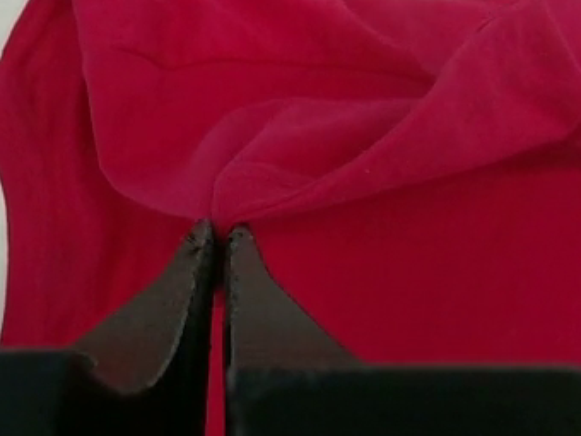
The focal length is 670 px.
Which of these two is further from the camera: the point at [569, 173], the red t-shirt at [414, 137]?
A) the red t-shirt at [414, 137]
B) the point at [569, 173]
B
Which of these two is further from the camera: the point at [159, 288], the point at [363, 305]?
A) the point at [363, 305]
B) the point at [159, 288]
A
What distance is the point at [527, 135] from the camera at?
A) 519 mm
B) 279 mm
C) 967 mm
B
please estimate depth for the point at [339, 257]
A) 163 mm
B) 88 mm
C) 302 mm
C
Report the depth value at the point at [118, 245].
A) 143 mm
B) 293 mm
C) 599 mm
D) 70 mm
B
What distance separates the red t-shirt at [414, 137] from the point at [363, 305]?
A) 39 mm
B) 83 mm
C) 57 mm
B
